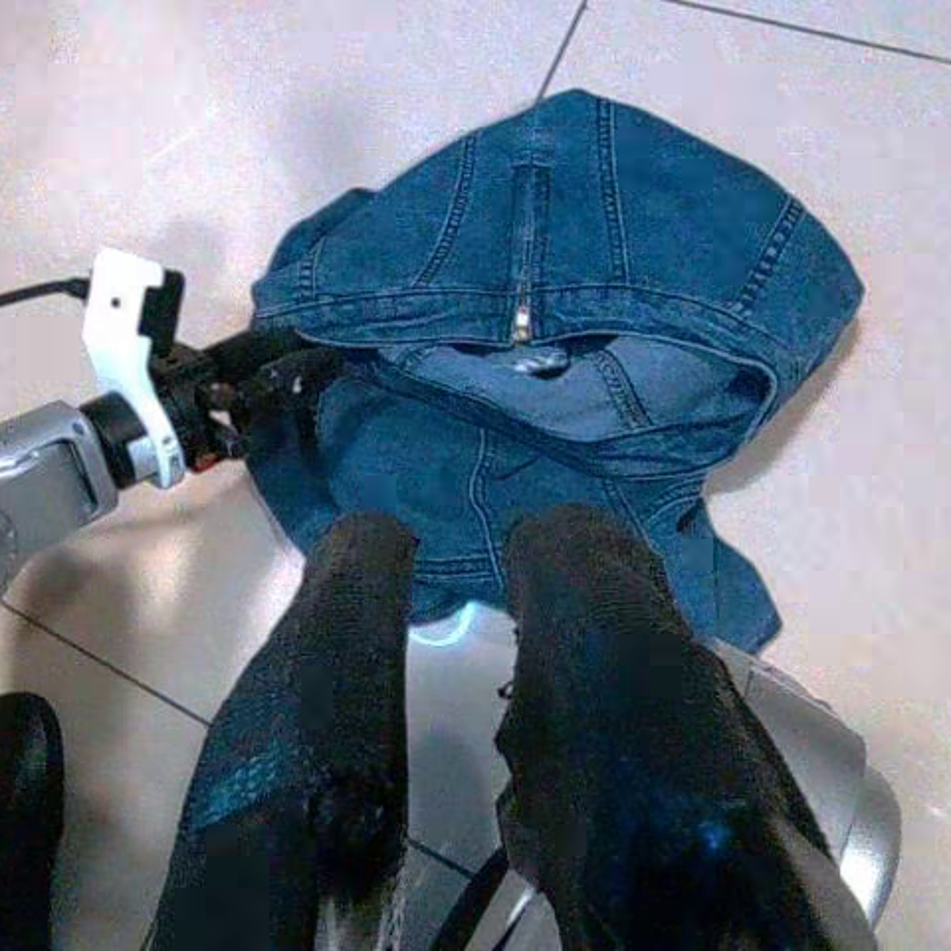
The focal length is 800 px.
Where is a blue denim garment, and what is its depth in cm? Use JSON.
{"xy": [676, 288], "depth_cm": 43.7}
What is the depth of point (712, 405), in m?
0.44
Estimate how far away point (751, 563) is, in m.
0.47
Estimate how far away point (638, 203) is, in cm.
45.4
